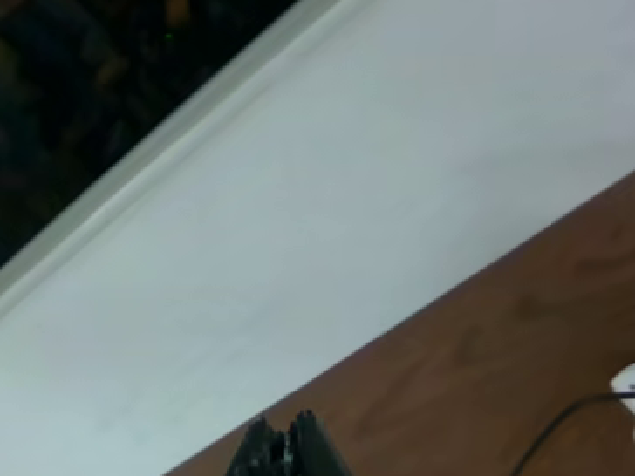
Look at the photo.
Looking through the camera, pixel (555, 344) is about 59cm away.
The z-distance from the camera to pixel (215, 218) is 57cm.
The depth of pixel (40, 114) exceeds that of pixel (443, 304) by 49cm.
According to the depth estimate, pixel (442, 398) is 62cm from the camera.
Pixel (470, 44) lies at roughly 53cm from the camera.
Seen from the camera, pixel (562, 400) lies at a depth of 55cm.
